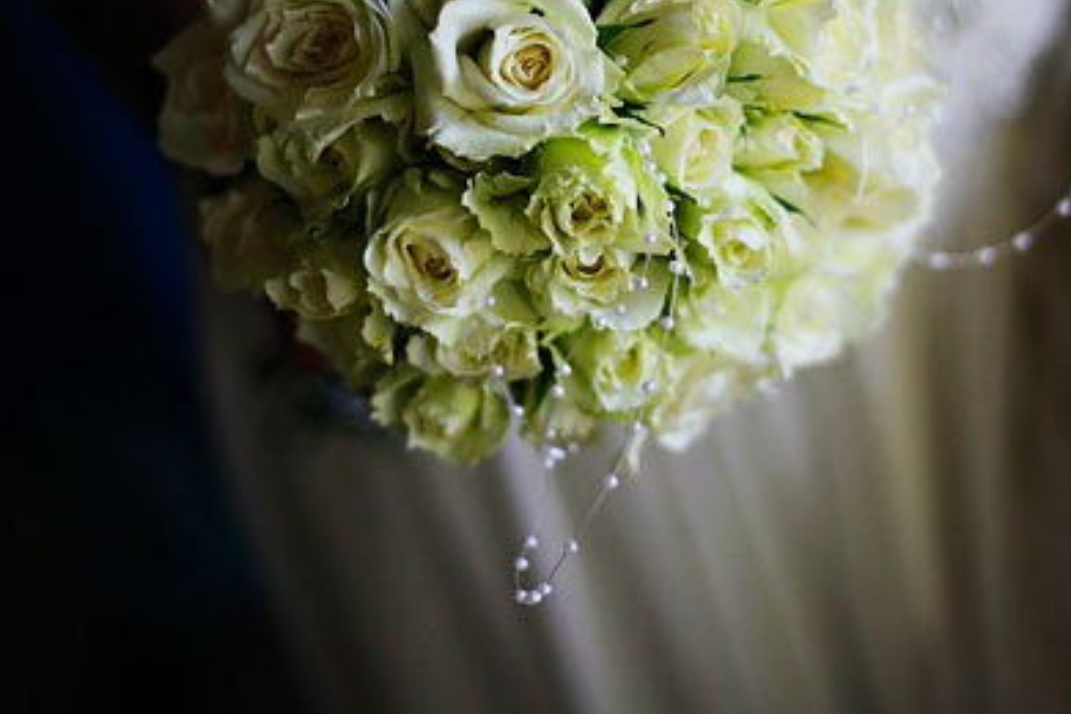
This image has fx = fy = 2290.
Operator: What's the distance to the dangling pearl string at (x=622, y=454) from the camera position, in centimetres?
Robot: ~71.2 cm
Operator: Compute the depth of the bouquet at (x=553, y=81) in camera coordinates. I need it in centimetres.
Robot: ~60.2 cm
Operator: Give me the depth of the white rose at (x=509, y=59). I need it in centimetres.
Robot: ~60.3 cm
